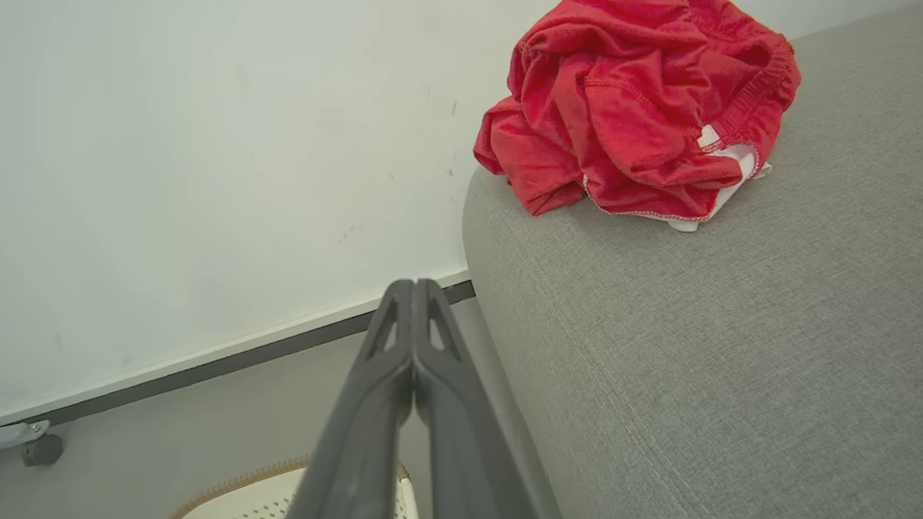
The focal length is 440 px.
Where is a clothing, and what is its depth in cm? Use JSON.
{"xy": [641, 99], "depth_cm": 26.9}
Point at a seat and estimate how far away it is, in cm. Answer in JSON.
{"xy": [759, 329], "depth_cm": 22.9}
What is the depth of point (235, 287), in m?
0.769
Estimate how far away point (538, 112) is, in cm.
33.9
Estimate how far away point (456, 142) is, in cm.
67.4
